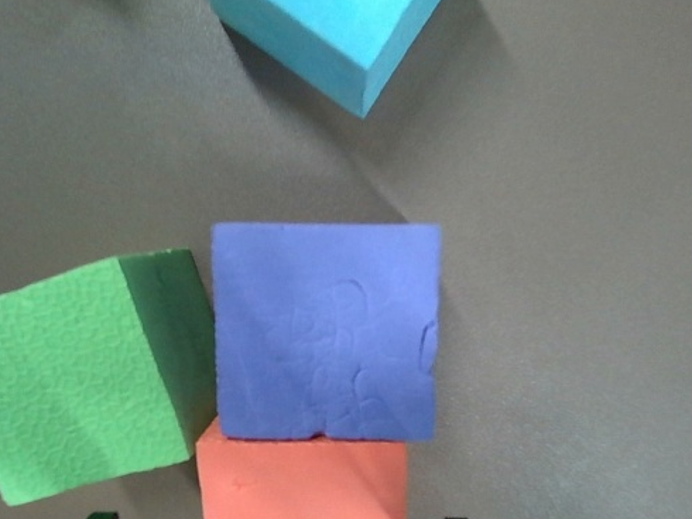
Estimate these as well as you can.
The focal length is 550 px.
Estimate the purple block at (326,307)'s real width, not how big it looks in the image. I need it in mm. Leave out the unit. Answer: 57
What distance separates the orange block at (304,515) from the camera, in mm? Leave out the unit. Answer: 150
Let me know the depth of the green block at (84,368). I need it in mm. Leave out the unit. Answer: 149
